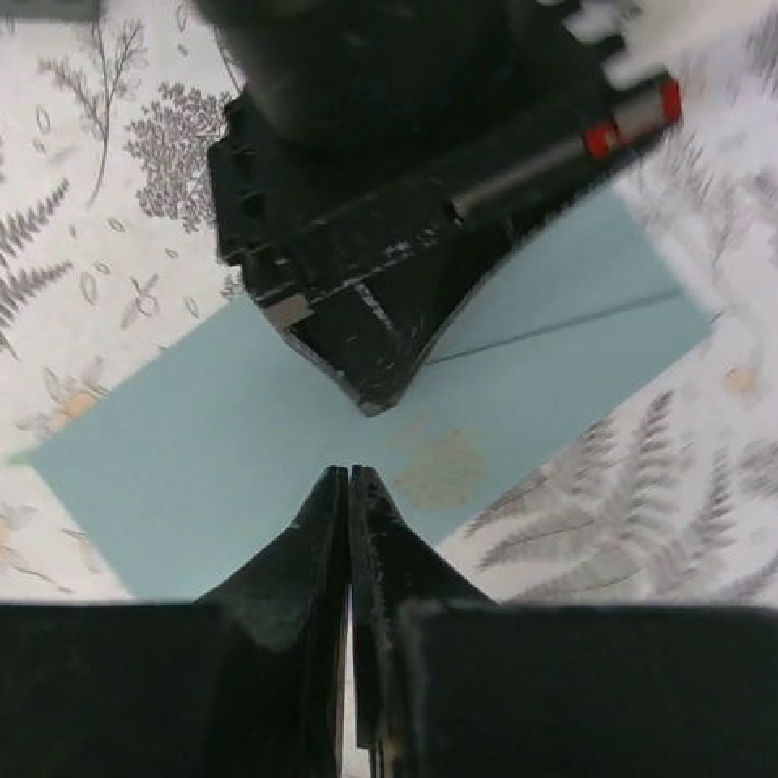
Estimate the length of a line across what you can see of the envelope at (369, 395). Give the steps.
Physical size ≈ 21.9 cm
Edges: (121, 579), (622, 209)
Size in pixels = √((622 - 121)² + (579 - 209)²) = 623 px
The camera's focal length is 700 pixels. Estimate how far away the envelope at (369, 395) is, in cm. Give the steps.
Depth = focal length · physical size / size in pixels = 700 · 21.9 / 623 = 24.6 cm
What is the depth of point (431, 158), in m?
0.139
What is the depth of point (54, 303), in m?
0.240
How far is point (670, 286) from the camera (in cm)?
25.0
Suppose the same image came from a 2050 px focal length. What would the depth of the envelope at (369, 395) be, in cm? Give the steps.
Depth = focal length · physical size / size in pixels = 2050 · 21.9 / 623 = 72.1 cm
